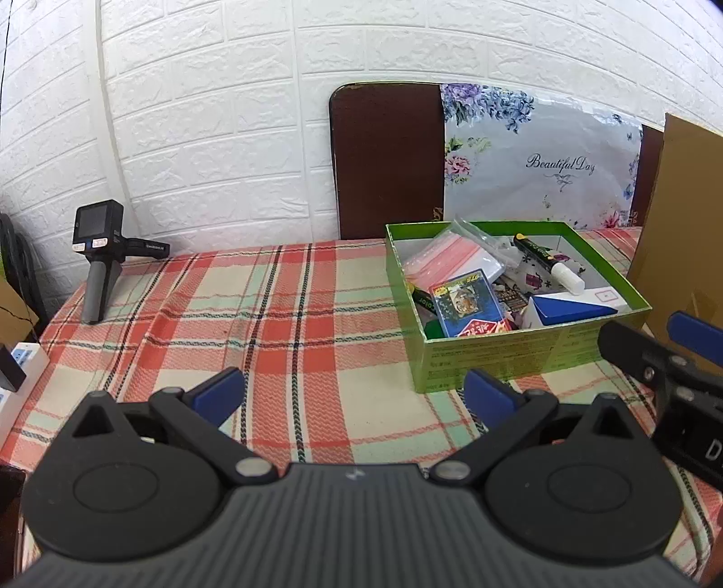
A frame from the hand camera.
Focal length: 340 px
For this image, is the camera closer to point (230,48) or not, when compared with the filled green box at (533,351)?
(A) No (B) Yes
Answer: A
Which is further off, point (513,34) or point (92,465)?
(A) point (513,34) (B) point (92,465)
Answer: A
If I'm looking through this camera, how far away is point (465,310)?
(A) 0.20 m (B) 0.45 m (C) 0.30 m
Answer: C
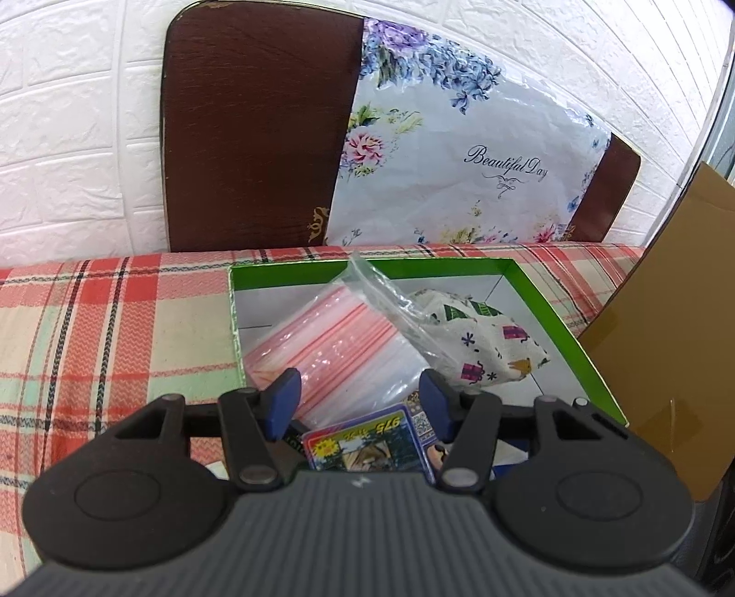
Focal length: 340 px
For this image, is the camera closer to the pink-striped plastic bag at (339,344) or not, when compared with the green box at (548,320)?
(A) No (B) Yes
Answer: B
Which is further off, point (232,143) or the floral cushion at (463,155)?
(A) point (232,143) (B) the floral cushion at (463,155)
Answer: B
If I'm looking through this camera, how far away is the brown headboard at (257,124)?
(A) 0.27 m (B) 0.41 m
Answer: A
